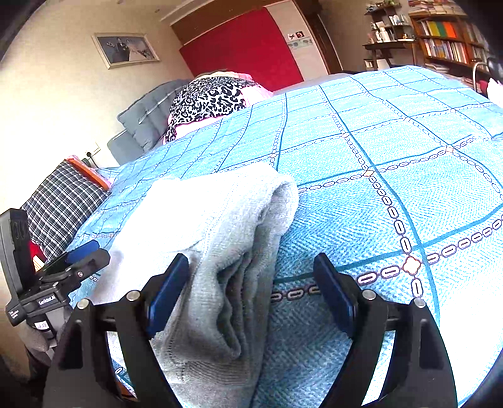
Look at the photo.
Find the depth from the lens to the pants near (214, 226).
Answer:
0.13 metres
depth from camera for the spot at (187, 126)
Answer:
1.11 metres
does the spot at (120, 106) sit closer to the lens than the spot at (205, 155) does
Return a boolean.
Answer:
False
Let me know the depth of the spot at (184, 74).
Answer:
2.75 metres
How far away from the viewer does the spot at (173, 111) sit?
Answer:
1.48 metres
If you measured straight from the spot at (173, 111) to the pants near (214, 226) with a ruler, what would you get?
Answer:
1.72 metres
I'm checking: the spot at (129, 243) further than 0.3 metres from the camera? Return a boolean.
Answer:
False
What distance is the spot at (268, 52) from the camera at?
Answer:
2.58 metres
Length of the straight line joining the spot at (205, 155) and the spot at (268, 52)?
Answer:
3.30 metres
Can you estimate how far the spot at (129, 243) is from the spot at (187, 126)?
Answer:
1.11 metres
